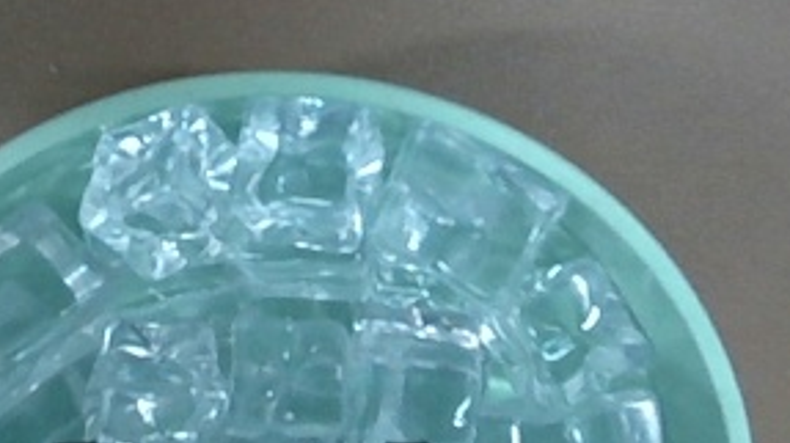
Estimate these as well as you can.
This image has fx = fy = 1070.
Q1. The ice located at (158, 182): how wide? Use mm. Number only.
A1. 19

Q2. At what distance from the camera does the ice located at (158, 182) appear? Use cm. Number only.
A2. 15.2

